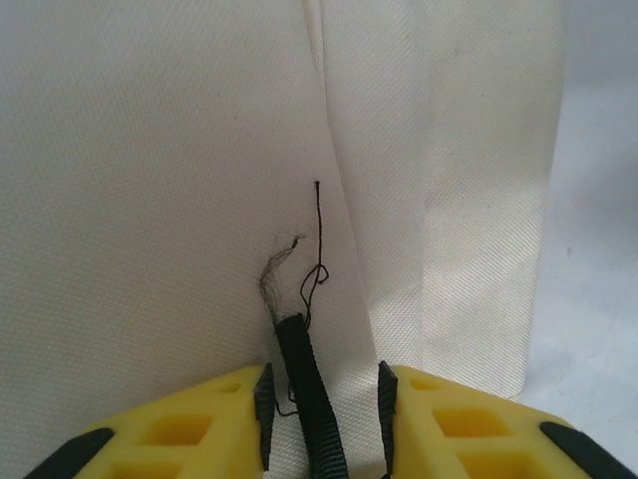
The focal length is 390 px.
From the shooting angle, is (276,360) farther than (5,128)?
Yes

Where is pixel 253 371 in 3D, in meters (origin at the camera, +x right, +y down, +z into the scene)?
(-0.014, 0.029, 0.086)

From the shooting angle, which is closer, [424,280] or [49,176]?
[49,176]

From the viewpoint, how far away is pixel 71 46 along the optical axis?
8.2 cm

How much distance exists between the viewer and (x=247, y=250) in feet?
0.317

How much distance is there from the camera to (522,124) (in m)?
0.130

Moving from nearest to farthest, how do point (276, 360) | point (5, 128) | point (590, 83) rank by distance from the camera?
point (5, 128), point (276, 360), point (590, 83)

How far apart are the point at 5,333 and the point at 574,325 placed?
199 mm

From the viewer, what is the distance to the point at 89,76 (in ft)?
0.271

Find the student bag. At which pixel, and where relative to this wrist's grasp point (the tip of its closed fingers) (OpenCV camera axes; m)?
(150, 150), offset (-0.039, -0.055, -0.006)

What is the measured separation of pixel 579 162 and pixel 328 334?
5.21 inches

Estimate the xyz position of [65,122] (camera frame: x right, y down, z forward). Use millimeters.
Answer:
(-54, -25, 82)

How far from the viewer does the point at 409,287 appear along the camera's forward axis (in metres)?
0.120

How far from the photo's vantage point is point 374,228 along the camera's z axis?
11.4 cm

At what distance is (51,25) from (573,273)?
0.195 meters

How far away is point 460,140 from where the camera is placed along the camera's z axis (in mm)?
123

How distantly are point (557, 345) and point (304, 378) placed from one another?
0.417 feet

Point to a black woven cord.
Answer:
(302, 349)

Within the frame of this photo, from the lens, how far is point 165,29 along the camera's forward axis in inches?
3.38
